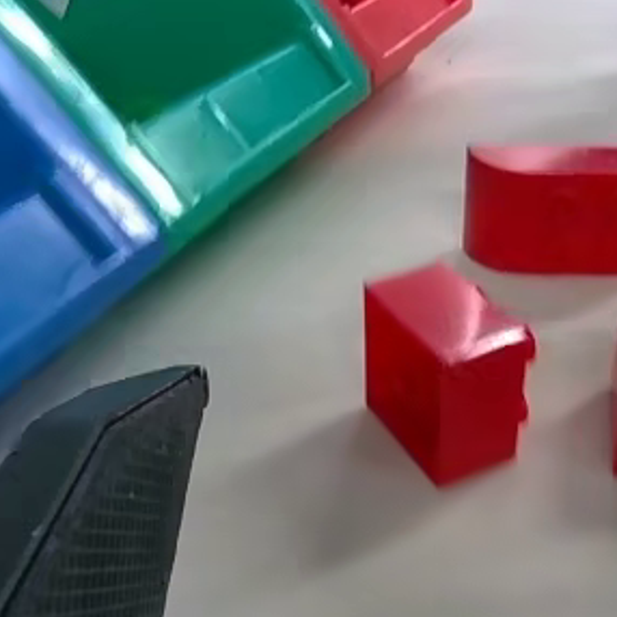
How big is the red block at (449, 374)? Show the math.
Actual size: about 4.3 cm
Endpoints: (449, 270), (449, 482)
Apparent size = 482 - 270 = 212 px
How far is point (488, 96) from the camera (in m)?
0.357
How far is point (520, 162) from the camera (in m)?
0.229
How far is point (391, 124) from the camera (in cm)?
33.1
